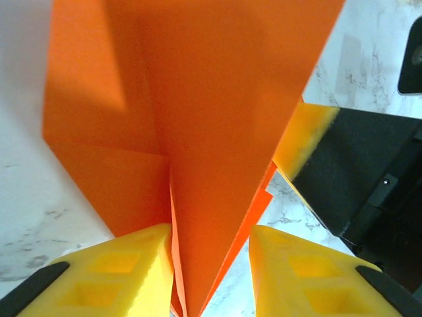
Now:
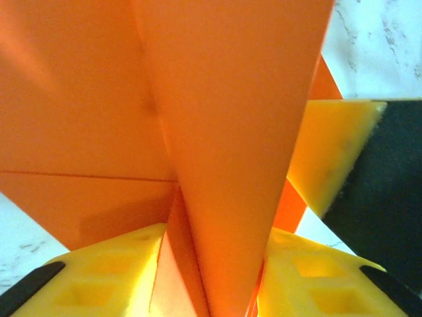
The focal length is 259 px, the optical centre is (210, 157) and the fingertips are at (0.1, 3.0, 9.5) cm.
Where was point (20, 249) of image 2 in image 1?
[45, 215]
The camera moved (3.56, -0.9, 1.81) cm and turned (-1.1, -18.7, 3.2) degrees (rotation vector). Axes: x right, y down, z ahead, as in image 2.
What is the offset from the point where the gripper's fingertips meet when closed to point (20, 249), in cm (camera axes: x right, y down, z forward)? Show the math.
Same point in image 1: (45, 215)
Lens distortion: small
Corrected for the turn = (45, 215) rotated by (1.1, 18.7, -3.2) degrees = (149, 208)
Parallax in x = 149 - 20 = 129 px
Pixels from centre = 149 - 210 = -61 px
Depth = (focal length · move right - pixels from centre · move ahead) / parallax = (259 · 3.56 - (-61) · 1.81) / 129 = (922.04 - (-110.41)) / 129 = 1032.45 / 129 = 8.0 cm
Right of the camera = (x - centre x) · depth / focal length = (20 - 210) · 8.0 / 259 = -5.9 cm
Down from the camera = (y - centre y) · depth / focal length = (249 - 157) · 8.0 / 259 = 2.8 cm
Offset = (right, down, depth) - fingertips = (-5.9, 2.8, 8.0) - (0.1, 3.0, 9.5) = (-6.0, -0.2, -1.5) cm
Would closing now pinch that exact spot? no
